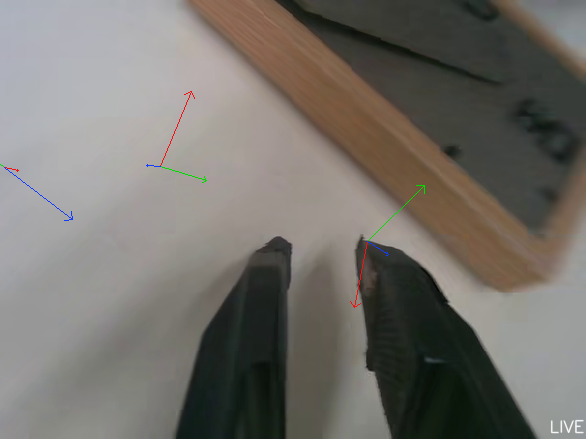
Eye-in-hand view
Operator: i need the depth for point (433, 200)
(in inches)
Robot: Approx. 4.7 inches
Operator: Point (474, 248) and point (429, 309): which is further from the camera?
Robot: Point (474, 248)
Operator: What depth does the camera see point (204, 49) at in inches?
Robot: Approx. 5.4 inches
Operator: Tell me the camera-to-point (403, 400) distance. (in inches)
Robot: Approx. 2.6 inches
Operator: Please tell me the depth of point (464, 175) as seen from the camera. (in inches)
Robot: Approx. 4.5 inches
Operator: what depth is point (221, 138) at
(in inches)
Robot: Approx. 4.9 inches
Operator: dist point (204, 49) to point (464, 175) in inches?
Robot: Approx. 4.1 inches
